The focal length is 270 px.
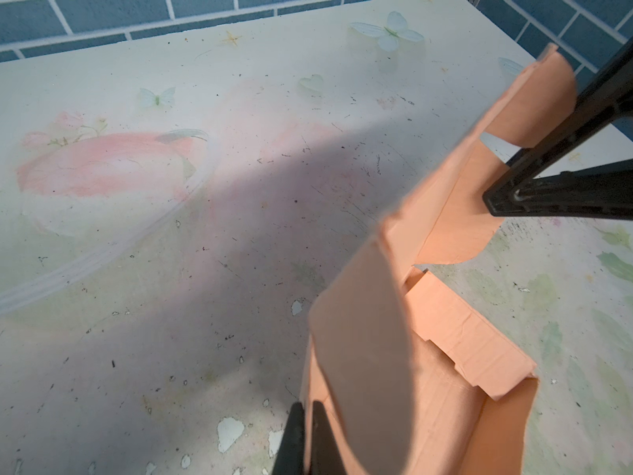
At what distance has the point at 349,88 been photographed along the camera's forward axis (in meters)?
0.386

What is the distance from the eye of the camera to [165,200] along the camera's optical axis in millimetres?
265

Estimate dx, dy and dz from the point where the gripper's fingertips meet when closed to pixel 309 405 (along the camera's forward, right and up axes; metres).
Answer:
(-0.004, 0.002, 0.006)

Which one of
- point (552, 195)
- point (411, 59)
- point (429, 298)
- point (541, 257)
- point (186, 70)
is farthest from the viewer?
point (411, 59)

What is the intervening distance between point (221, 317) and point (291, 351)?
0.065 m

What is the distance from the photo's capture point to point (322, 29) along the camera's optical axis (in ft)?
1.461

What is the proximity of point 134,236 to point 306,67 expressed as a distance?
1.021 ft

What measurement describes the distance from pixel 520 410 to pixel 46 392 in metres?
0.339

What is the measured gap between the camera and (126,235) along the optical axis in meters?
0.242

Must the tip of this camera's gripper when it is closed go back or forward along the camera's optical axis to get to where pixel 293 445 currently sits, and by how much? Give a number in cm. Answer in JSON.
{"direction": "back", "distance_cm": 2.1}

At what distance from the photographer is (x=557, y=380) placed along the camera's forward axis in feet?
0.776

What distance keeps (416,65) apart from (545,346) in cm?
38.9

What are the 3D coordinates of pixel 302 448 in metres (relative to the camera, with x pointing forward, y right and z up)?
(0.068, -0.004, -0.053)

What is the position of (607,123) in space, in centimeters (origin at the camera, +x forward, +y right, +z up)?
(11.5, 11.5, 4.2)

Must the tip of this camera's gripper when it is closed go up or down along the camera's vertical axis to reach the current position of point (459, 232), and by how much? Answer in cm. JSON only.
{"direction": "up", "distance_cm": 6.0}

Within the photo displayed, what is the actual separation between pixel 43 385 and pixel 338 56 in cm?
48.2

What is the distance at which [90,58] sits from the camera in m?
0.343

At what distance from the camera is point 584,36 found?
49.4cm

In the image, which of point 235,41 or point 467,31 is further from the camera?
point 467,31

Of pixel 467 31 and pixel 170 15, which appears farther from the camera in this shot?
pixel 467 31

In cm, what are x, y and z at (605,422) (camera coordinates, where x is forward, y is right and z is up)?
(22.6, 24.6, -14.7)

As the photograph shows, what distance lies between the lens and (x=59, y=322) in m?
0.200

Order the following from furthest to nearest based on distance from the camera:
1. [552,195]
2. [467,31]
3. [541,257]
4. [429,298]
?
[467,31]
[541,257]
[429,298]
[552,195]

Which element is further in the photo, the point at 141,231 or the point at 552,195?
the point at 141,231

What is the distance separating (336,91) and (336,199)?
0.170m

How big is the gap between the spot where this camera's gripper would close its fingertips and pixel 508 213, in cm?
15.2

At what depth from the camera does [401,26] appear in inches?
18.91
